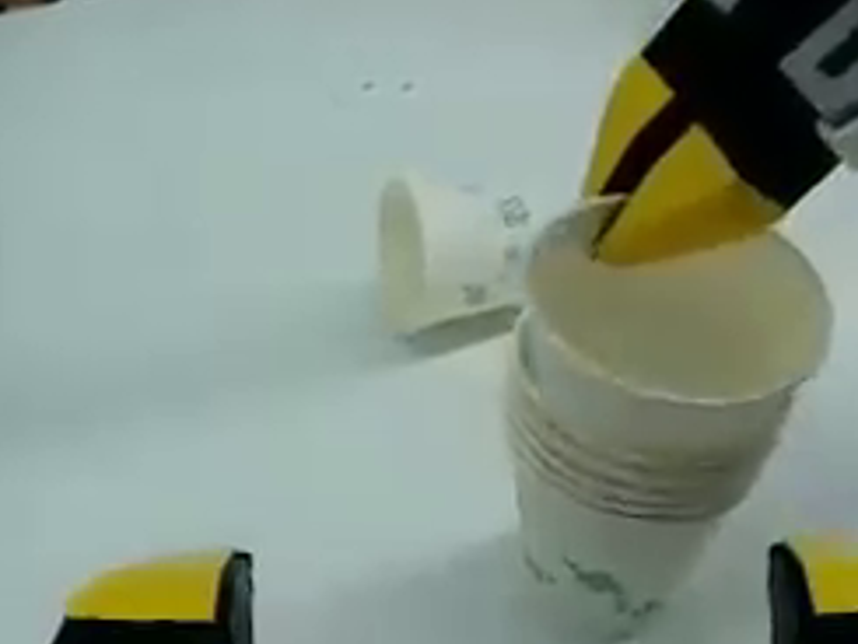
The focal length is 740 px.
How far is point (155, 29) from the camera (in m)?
0.799
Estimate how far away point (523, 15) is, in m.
0.854
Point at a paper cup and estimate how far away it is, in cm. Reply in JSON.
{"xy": [453, 246], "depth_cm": 31.5}
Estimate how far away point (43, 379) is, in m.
0.299
